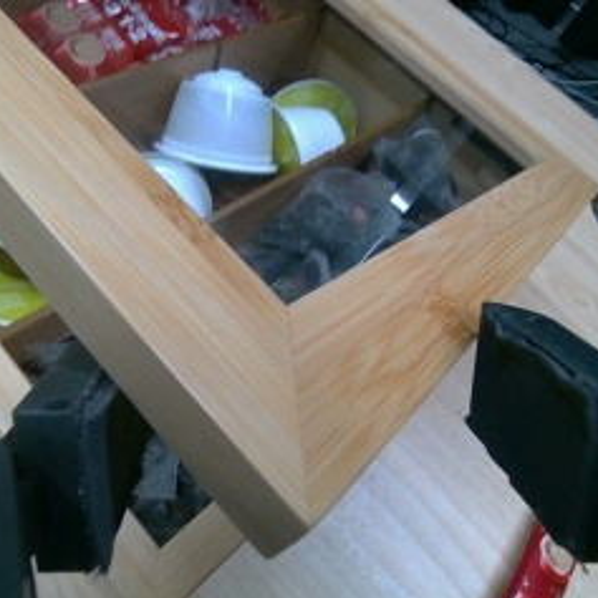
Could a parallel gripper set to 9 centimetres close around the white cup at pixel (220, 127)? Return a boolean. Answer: True
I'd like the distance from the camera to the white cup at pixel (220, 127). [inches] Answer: The camera is 8.3 inches from the white cup at pixel (220, 127).
